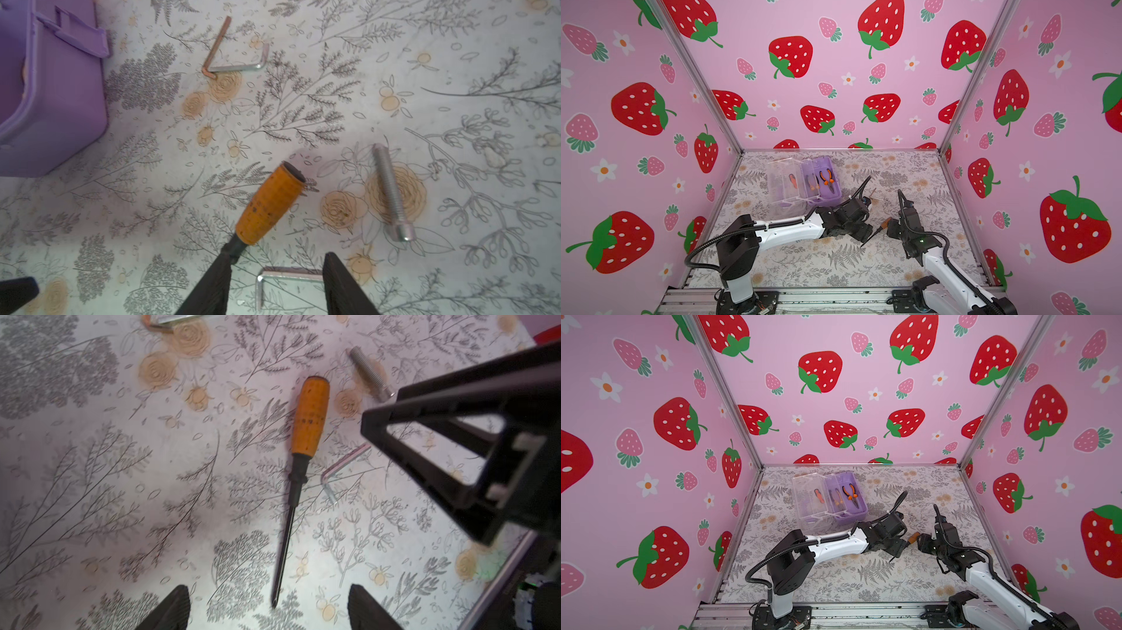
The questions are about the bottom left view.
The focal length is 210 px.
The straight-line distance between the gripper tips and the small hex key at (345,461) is 14.3 centimetres.
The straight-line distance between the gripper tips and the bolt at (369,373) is 21.6 centimetres.
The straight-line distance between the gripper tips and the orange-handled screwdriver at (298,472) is 10.4 centimetres.
